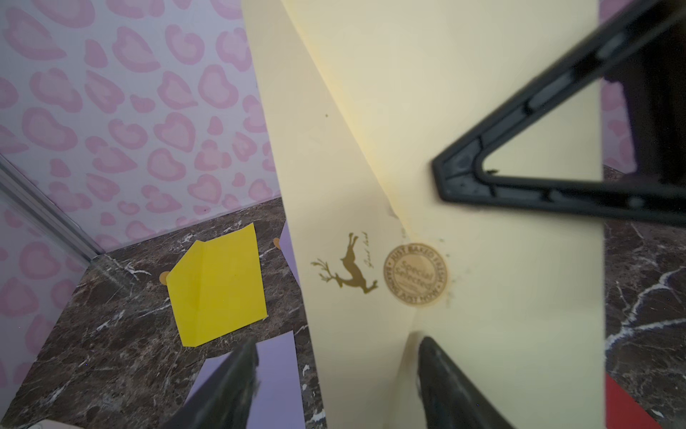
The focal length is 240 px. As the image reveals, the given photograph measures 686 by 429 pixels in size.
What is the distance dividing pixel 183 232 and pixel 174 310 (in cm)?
22.3

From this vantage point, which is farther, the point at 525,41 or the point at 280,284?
the point at 280,284

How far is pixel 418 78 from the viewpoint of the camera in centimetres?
8.7

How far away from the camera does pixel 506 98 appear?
80 mm

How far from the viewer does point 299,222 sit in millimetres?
97

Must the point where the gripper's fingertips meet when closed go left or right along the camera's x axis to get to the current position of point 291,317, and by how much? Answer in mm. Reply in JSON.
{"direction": "left", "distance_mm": 69}

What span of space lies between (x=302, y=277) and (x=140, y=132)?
536mm

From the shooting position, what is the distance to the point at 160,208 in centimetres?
55.4

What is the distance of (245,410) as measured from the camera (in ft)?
0.270

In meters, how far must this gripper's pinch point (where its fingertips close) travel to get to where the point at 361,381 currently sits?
0.024

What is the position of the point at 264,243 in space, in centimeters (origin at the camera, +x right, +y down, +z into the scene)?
(-14.6, 5.6, 49.1)

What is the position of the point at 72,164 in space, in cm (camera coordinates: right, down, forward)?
(-50.1, -8.7, 45.6)

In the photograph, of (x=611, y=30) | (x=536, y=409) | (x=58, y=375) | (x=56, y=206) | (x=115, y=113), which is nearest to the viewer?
(x=611, y=30)

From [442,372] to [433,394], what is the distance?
1.3 cm

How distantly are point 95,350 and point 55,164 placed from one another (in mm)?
329

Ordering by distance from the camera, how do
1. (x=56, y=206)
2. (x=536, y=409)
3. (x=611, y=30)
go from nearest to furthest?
(x=611, y=30)
(x=536, y=409)
(x=56, y=206)

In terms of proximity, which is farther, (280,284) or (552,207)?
(280,284)

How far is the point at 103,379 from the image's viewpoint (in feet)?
1.135

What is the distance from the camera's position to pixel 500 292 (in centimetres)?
8.5

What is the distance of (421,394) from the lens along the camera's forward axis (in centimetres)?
9.6

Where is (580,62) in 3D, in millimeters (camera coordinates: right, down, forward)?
(68, -40, 67)

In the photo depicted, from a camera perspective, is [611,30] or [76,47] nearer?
[611,30]

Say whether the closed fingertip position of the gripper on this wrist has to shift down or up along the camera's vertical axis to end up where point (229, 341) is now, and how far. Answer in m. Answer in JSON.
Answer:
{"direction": "down", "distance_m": 0.128}

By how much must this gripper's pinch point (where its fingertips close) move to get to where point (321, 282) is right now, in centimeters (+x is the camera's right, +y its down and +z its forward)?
(-0.6, -2.4, 0.3)

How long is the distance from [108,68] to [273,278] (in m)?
0.428

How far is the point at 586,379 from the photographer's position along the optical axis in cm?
8.4

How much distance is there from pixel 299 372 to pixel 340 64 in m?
0.340
